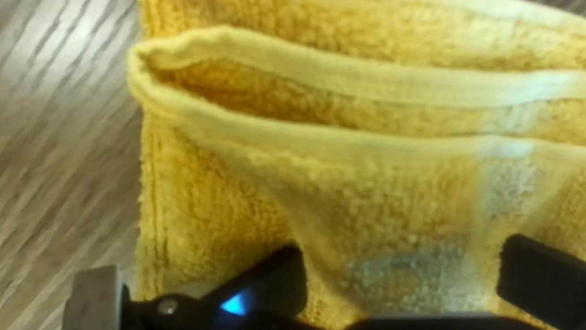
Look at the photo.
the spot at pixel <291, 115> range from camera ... 11.9 centimeters.
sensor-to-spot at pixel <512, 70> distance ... 11.8 centimeters.
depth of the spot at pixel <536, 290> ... 11.6 centimeters.
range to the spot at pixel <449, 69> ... 11.6 centimeters.
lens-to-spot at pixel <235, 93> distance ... 11.8 centimeters.
